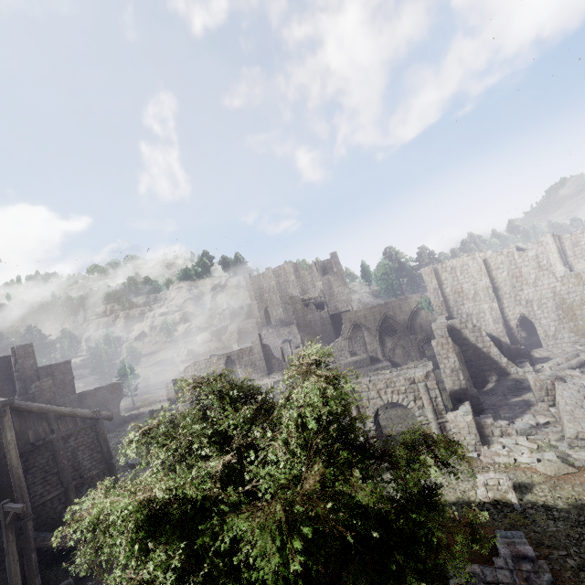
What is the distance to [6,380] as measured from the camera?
102ft

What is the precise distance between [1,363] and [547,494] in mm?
45717

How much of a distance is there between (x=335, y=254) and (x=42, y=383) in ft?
173

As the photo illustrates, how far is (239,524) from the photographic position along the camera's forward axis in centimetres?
369

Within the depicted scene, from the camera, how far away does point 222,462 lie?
20.9 feet

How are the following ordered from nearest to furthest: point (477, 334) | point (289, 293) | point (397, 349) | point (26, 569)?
point (26, 569) < point (477, 334) < point (397, 349) < point (289, 293)

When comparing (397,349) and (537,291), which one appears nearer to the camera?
(537,291)

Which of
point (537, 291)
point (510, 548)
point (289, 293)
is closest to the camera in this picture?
point (510, 548)

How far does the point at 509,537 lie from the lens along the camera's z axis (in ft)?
33.7

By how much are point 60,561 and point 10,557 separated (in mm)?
4791

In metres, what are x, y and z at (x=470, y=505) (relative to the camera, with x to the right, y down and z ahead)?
(7.71, 9.26, 12.69)

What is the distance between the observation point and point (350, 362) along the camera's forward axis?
116 ft

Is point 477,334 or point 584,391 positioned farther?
point 477,334

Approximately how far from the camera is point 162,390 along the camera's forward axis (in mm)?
61281

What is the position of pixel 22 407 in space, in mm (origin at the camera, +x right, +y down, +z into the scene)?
(-14948, 6349, 16188)

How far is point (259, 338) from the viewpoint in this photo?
4097cm

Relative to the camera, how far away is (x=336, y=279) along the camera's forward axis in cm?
5984

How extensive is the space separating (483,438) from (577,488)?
181 inches

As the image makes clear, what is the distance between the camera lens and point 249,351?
41312mm

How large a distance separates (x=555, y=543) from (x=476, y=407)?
37.2 ft

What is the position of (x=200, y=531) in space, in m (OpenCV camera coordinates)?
(-1.63, 4.24, 5.18)

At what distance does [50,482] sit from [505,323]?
4081 centimetres
